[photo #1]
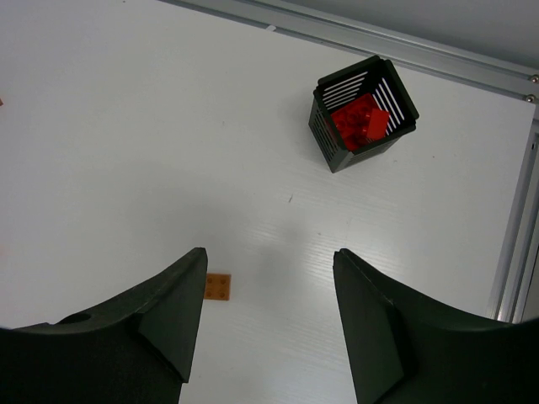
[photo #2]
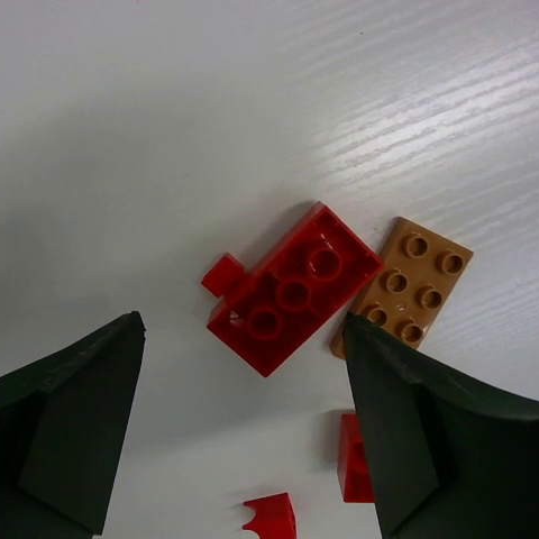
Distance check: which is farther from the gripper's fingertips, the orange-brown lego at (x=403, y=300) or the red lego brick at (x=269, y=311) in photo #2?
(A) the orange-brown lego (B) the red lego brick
(A)
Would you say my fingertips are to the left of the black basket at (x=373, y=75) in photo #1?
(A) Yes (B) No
(A)
